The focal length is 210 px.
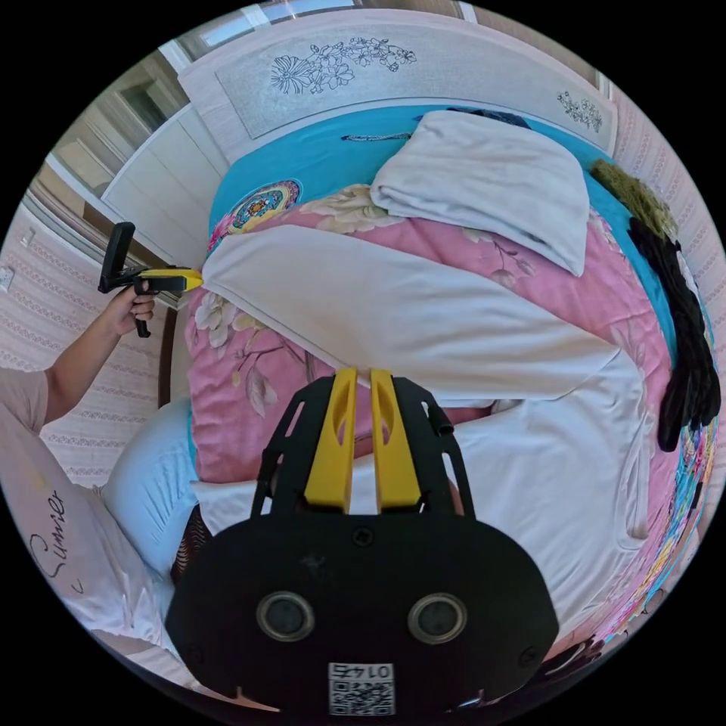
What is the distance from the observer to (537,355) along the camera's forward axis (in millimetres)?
180

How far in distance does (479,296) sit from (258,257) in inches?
11.90

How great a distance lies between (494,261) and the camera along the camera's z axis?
8.58 inches

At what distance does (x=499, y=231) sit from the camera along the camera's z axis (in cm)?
20.2

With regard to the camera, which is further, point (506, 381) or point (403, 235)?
point (403, 235)

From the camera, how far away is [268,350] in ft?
0.77

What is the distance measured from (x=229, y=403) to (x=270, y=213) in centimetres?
34.0

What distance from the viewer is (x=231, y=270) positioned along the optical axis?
276 mm

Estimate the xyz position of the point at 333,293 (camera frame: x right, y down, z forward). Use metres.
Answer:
(-0.035, -0.089, 0.233)

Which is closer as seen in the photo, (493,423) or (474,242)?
(493,423)

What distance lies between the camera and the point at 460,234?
0.23 meters

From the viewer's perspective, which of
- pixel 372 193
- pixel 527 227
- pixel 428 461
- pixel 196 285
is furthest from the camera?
pixel 196 285

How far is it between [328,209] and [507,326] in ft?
0.97

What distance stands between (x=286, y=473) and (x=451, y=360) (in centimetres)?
17.4

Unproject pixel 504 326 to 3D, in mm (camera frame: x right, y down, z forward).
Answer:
(144, -47, 190)

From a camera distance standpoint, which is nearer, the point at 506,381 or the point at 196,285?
the point at 506,381

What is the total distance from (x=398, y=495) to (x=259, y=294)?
0.28 m

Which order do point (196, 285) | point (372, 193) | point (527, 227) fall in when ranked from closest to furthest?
point (527, 227) < point (372, 193) < point (196, 285)

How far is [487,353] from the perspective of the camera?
188 mm

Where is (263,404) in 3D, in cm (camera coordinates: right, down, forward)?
(-11.5, 3.7, 22.6)

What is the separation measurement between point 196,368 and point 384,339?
277mm

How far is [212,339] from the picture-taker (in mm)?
260

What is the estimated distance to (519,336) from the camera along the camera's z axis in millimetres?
185
